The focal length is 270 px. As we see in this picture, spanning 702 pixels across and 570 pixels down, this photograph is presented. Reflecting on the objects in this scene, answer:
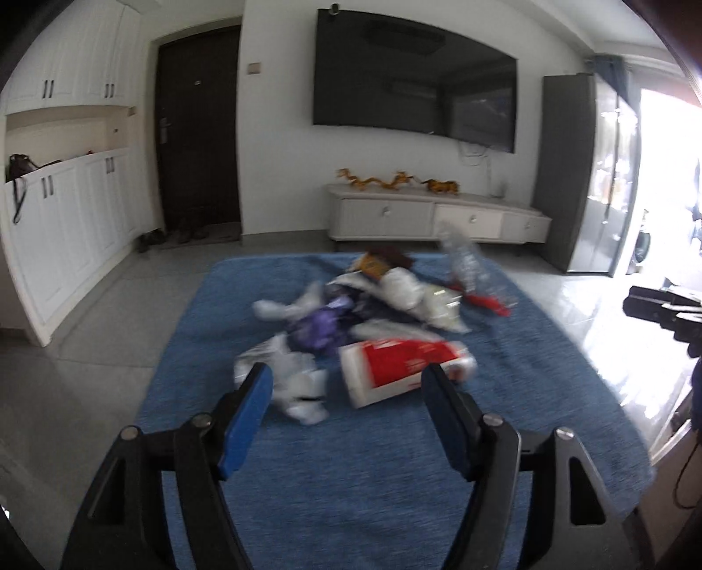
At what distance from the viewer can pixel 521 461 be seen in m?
0.060

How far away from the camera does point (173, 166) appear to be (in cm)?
187.6

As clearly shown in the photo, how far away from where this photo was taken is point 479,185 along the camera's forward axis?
5.951ft

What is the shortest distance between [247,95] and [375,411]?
6.078 feet

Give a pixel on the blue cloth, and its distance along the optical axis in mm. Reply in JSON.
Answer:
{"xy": [395, 482], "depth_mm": 183}

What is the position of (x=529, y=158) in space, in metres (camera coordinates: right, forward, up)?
(1.592, 1.721, 1.202)

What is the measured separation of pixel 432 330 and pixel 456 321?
0.117 ft

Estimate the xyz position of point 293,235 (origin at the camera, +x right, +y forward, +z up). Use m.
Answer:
(-0.371, 1.820, 0.422)

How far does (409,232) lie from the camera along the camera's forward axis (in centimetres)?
165.6

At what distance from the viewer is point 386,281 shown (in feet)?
1.194

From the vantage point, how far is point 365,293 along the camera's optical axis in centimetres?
35.7

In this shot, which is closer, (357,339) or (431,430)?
(431,430)

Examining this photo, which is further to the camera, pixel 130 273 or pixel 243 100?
pixel 130 273

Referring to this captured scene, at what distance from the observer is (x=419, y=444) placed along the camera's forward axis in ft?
0.703

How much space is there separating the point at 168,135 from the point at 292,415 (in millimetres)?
2656

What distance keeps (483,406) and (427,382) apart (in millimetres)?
197

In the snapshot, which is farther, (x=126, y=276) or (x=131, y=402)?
(x=126, y=276)

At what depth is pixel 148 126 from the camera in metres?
1.538
